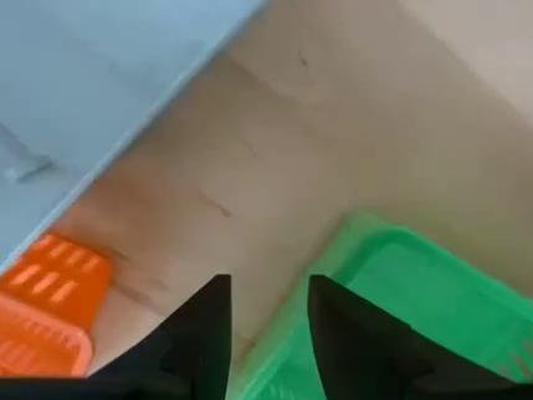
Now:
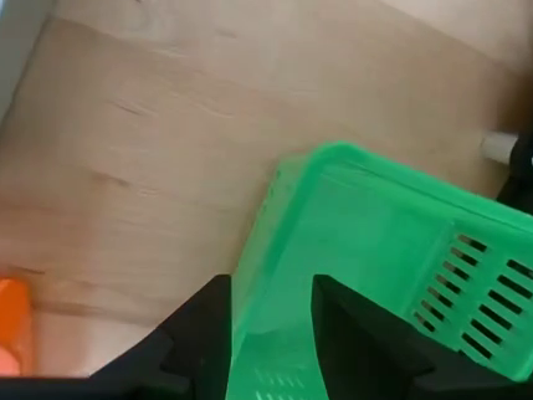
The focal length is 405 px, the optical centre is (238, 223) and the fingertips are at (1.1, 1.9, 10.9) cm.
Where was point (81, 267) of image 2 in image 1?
[160, 266]
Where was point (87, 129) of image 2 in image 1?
[212, 155]
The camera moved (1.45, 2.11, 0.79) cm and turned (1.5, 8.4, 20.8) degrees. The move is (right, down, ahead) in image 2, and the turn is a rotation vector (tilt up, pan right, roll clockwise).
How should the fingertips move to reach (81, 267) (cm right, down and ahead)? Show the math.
Same point in image 1: (160, 266)
Lens distortion: small
Corrected for the turn = (160, 266) rotated by (-1.5, -8.4, -20.8) degrees = (121, 315)
Disparity in y = 315 - 267 = 48 px
Pixels from centre = 315 - 223 = 92 px
Depth = (focal length * move down - pixels from centre * move ahead) / disparity = (405 * 2.11 - 92 * 0.79) / 48 = (854.55 - 72.68) / 48 = 781.87 / 48 = 16.3 cm
Right of the camera = (x - centre x) * depth / focal length = (81 - 238) * 16.3 / 405 = -6.3 cm
Down from the camera = (y - centre y) * depth / focal length = (267 - 223) * 16.3 / 405 = 1.8 cm
From the fingertips = (right, down, depth) - fingertips = (-6.3, 1.8, 16.3) - (1.1, 1.9, 10.9) = (-7.4, -0.1, 5.4) cm
Between the fingers? no
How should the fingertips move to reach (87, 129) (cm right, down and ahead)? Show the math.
Same point in image 1: (212, 155)
Lens distortion: small
Corrected for the turn = (212, 155) rotated by (-1.5, -8.4, -20.8) degrees = (132, 189)
Disparity in y = 189 - 129 = 60 px
Pixels from centre = 189 - 223 = -34 px
Depth = (focal length * move down - pixels from centre * move ahead) / disparity = (405 * 2.11 - (-34) * 0.79) / 60 = (854.55 - (-26.86)) / 60 = 881.41 / 60 = 14.7 cm
Right of the camera = (x - centre x) * depth / focal length = (87 - 238) * 14.7 / 405 = -5.5 cm
Down from the camera = (y - centre y) * depth / focal length = (129 - 223) * 14.7 / 405 = -3.4 cm
From the fingertips = (right, down, depth) - fingertips = (-5.5, -3.4, 14.7) - (1.1, 1.9, 10.9) = (-6.6, -5.3, 3.8) cm
Between the fingers? no
